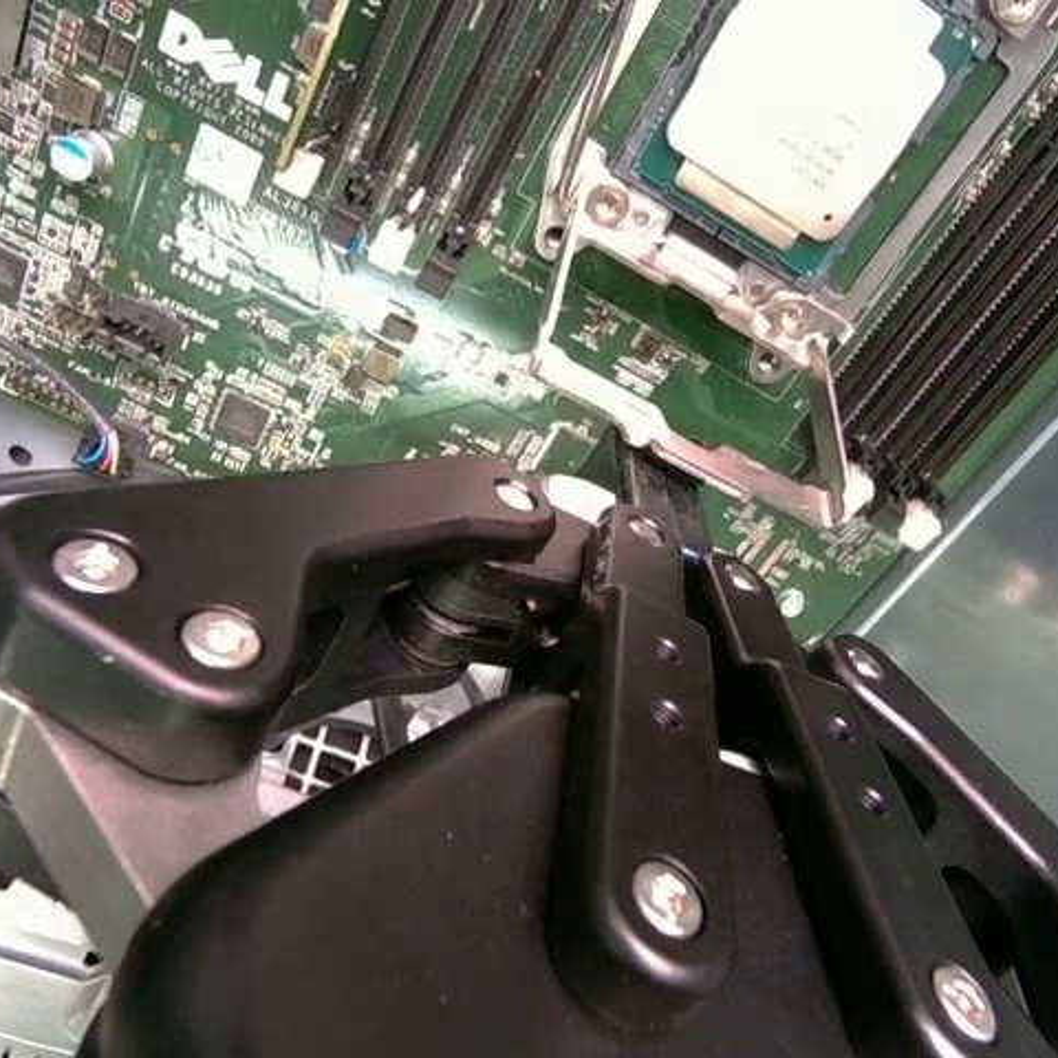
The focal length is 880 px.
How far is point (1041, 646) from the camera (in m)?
0.18
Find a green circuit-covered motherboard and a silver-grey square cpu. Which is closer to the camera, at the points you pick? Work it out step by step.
Green circuit-covered motherboard: pixel (318, 331), depth ≈ 19.6 cm
Silver-grey square cpu: pixel (812, 113), depth ≈ 16.6 cm
Depths: 16.6 < 19.6
Closer: silver-grey square cpu
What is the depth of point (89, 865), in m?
0.06
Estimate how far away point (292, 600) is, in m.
0.08
